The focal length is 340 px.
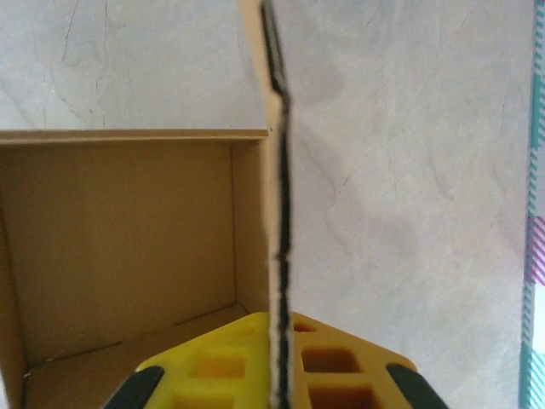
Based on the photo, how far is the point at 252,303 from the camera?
0.859 feet

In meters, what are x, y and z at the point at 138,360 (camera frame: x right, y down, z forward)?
(-0.086, 0.103, 0.219)

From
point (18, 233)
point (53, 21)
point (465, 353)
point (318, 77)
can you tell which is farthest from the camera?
point (465, 353)

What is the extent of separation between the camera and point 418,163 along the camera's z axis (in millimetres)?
345

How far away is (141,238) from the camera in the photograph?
0.780 ft

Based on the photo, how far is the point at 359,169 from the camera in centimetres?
32.1

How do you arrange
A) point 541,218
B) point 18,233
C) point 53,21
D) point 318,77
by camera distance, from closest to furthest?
point 18,233 → point 53,21 → point 318,77 → point 541,218

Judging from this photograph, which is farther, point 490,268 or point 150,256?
point 490,268

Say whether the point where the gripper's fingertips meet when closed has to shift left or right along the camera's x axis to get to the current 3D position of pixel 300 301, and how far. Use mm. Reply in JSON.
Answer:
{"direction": "right", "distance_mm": 28}

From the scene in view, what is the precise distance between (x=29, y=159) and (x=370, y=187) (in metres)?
0.276

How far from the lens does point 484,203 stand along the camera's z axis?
1.250 ft

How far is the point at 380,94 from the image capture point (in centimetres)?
32.3

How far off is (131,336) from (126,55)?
207 mm

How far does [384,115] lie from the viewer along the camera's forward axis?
32.7cm

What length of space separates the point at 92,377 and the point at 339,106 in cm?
28.4

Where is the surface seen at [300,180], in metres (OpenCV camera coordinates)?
(0.028, -0.023, 0.301)

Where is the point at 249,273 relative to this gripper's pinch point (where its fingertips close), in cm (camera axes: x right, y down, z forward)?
(-1.7, 1.7, 16.6)

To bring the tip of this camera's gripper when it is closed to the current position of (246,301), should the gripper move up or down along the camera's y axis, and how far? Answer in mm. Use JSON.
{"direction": "down", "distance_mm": 42}

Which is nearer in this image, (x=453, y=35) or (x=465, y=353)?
(x=453, y=35)

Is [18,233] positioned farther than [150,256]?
No

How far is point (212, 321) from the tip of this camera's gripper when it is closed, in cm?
18.4

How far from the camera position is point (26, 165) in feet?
0.667

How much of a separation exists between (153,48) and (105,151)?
3.62 inches

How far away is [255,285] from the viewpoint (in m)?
0.254

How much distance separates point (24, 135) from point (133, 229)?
10.6 centimetres

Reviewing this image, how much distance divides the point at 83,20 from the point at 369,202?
0.279 m

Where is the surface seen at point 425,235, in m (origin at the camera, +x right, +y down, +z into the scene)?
(0.167, 0.032, 0.354)
